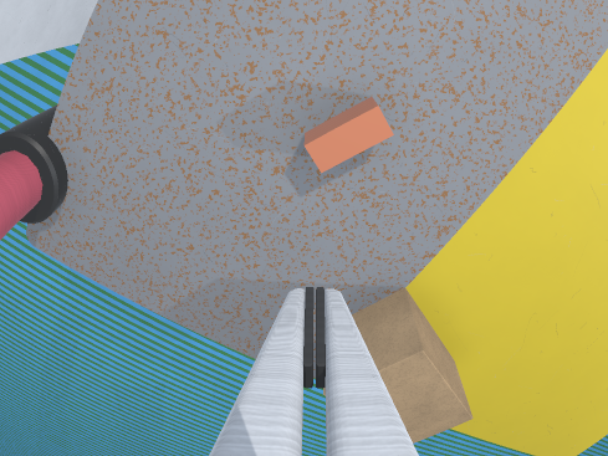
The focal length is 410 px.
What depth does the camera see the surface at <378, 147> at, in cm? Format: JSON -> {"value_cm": 30.7}
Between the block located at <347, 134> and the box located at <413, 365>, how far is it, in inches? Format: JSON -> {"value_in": 7.4}
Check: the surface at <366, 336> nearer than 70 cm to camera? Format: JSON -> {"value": true}
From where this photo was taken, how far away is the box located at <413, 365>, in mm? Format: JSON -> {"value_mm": 310}
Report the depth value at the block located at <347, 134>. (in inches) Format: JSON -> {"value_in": 10.7}
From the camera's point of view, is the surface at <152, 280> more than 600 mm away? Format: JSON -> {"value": false}
